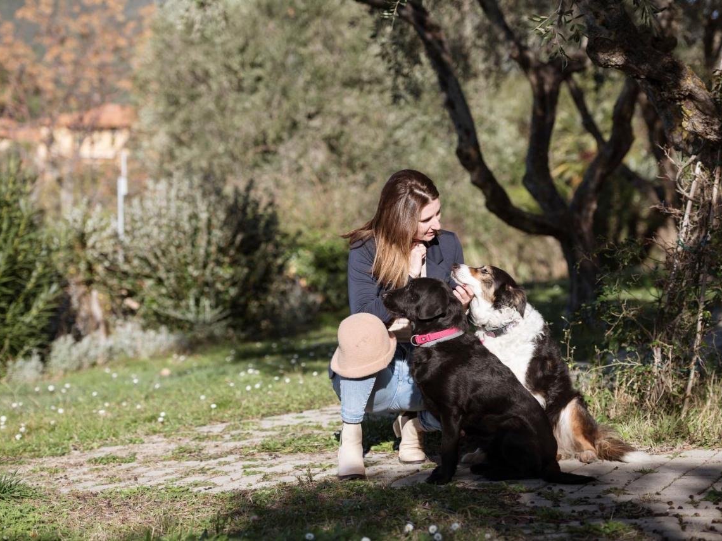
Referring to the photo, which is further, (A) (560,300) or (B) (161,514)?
(A) (560,300)

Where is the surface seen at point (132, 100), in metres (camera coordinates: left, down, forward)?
(7.65, -5.71, 25.97)

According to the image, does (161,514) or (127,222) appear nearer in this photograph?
(161,514)

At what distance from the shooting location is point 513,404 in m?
3.99

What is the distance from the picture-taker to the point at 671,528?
319cm

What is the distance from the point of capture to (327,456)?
4.93 m

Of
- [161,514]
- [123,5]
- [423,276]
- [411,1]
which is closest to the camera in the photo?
[161,514]

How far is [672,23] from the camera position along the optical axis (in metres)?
10.6

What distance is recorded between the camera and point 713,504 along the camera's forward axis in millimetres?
3471

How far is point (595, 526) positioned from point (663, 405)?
206cm

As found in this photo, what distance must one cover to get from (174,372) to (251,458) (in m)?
5.14

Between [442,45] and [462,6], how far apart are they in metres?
3.43

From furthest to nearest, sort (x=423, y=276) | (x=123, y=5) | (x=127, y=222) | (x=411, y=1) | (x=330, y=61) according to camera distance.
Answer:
1. (x=123, y=5)
2. (x=330, y=61)
3. (x=127, y=222)
4. (x=411, y=1)
5. (x=423, y=276)

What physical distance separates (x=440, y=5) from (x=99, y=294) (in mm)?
6699

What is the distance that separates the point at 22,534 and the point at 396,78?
8.42m

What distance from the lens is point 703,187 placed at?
16.2 feet

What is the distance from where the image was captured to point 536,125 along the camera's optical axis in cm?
949

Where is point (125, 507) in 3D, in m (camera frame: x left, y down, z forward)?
(1.23, 1.24, 4.06)

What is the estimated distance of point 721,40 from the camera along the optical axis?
35.7ft

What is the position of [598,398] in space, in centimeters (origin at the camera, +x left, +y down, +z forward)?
(-161, 87, 532)

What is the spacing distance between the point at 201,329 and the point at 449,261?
746cm

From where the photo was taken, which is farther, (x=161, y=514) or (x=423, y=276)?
(x=423, y=276)

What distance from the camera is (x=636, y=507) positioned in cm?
348
